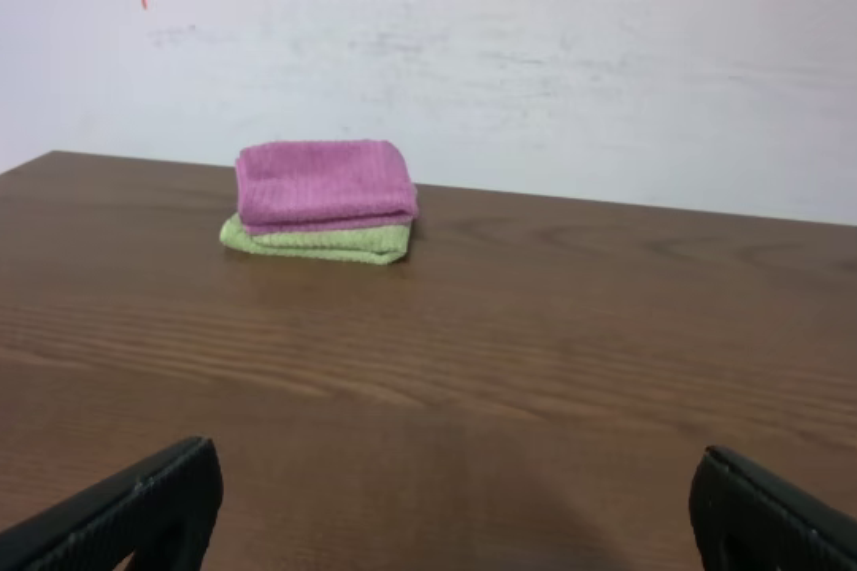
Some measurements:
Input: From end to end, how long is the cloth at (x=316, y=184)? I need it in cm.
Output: 15.1 cm
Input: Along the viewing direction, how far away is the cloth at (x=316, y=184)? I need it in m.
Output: 0.469 m
